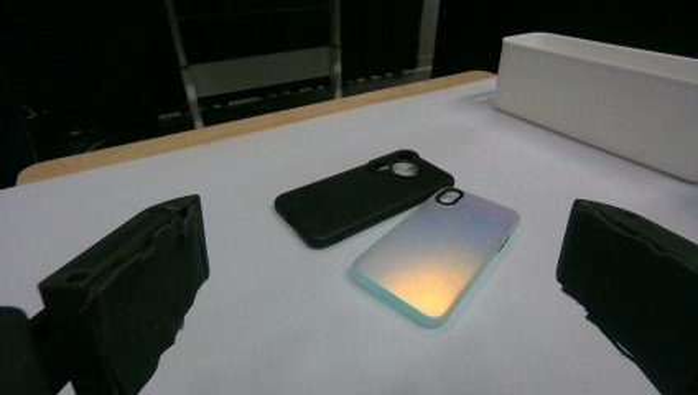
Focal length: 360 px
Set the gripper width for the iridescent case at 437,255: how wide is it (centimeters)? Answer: 7.2 cm
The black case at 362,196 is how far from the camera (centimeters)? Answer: 31.8 cm
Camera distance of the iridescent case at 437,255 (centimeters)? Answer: 26.1 cm
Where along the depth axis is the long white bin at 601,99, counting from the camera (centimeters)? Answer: 39.4 cm
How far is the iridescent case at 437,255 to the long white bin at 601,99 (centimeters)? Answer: 29.7 cm
